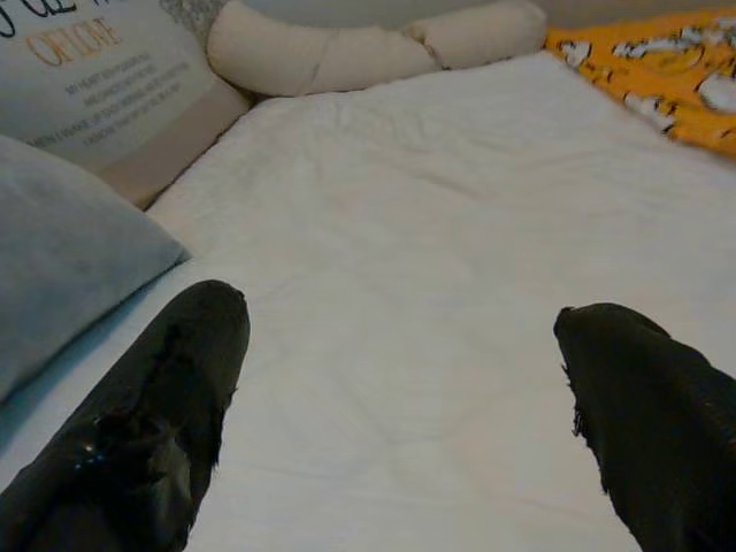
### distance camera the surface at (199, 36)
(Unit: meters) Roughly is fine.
Depth: 1.01 m.

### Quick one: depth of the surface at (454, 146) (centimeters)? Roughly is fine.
I'd estimate 68 cm.

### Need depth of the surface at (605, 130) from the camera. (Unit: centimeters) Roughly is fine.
It's roughly 63 cm from the lens.

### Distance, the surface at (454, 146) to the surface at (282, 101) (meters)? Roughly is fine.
0.53 m

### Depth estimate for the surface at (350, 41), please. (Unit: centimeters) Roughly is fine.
103 cm, roughly.

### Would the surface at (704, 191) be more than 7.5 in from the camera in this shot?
Yep.

